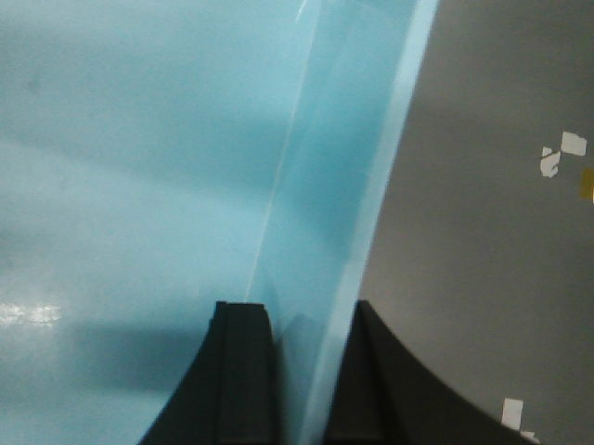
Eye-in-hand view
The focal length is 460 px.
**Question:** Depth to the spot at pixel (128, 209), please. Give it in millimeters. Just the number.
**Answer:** 148

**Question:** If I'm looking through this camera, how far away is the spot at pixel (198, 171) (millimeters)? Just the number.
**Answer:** 154

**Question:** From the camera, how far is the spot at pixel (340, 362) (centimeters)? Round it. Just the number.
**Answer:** 8

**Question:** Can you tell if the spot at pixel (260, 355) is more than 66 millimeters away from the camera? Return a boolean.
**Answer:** True

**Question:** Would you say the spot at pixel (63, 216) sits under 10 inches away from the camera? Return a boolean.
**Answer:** True

